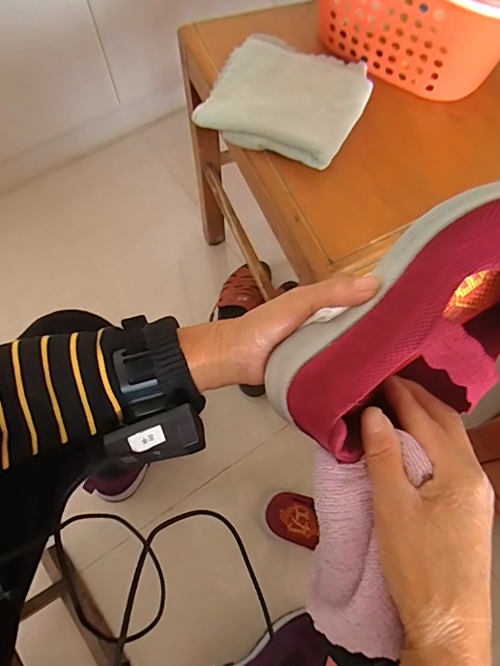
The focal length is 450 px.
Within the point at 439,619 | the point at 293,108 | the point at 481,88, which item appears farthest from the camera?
the point at 481,88

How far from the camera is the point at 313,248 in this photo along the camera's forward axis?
1.447 feet

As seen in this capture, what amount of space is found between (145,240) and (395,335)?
0.78 metres

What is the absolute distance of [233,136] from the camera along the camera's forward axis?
0.47 meters

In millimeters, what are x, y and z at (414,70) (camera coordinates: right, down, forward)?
(174, -279, 477)

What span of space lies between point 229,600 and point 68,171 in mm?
887

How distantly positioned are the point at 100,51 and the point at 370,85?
0.59 meters

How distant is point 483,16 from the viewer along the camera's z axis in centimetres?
41.7

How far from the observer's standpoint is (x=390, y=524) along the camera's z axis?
0.23 m

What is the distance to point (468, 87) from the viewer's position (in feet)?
1.61

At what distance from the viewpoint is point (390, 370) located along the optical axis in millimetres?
261

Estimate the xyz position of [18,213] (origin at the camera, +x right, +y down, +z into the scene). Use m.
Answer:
(-0.481, -0.250, 0.934)

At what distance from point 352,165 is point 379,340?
0.880 feet

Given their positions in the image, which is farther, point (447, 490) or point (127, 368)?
point (127, 368)

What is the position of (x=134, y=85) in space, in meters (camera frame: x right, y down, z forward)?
(-0.234, -0.504, 0.911)

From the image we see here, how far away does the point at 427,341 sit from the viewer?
0.26 metres

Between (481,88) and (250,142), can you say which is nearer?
(250,142)

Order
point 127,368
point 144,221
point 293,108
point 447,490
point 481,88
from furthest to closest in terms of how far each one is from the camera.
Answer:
point 144,221, point 481,88, point 293,108, point 127,368, point 447,490

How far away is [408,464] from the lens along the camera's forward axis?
0.24 m

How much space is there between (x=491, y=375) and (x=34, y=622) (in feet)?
2.37

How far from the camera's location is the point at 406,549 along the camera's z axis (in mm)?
223

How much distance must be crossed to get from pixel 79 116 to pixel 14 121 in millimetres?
120

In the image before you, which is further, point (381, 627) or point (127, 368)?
point (127, 368)
